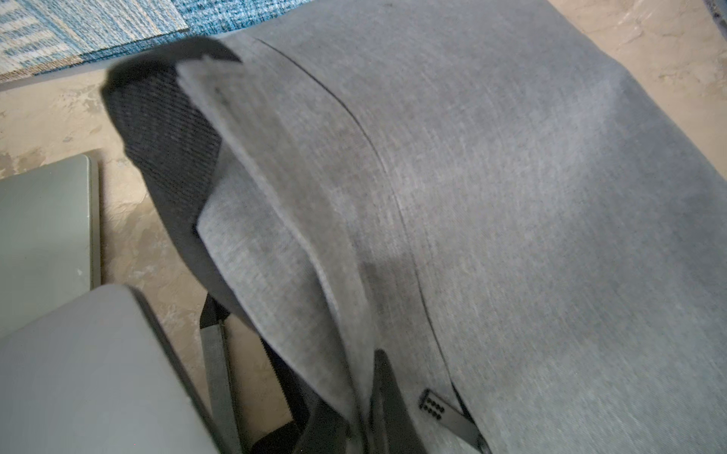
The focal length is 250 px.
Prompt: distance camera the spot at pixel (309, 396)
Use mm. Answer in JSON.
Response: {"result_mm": 109}

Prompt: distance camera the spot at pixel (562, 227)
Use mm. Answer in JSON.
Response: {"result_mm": 128}

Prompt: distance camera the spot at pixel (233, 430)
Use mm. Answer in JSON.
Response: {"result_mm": 182}

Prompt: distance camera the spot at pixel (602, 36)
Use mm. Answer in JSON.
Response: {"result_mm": 232}

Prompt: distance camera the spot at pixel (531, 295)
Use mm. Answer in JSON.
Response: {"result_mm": 124}

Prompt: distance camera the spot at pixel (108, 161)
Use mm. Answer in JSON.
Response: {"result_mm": 248}

